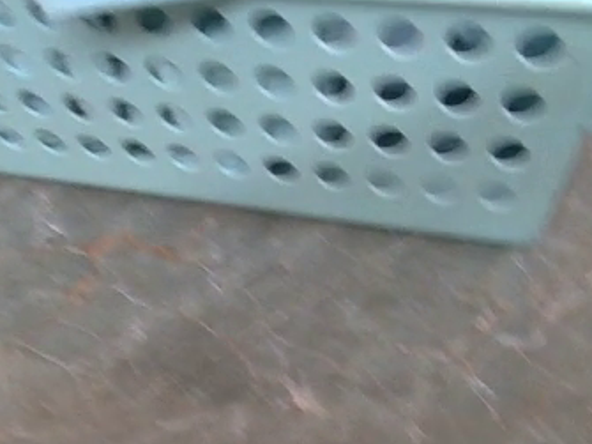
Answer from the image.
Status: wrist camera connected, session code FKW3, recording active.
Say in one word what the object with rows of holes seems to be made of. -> Plastic
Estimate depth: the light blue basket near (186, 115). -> 195 mm.
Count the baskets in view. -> Just one.
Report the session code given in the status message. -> The session code is FKW3.
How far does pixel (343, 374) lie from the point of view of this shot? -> 182 mm.
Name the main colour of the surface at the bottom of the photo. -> The surface is mostly greyish brown.
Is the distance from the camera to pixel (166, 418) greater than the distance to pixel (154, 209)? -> Nope.
